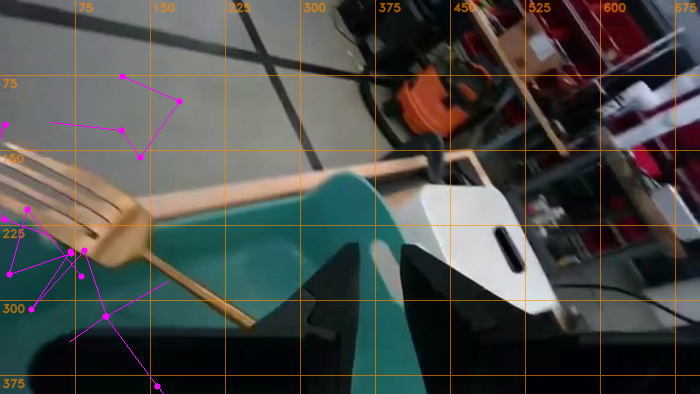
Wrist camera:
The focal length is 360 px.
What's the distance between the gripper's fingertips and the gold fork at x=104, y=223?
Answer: 107 millimetres
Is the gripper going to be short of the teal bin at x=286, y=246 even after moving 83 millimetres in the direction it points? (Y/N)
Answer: Y
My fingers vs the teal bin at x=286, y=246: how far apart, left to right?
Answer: Left by 58 millimetres
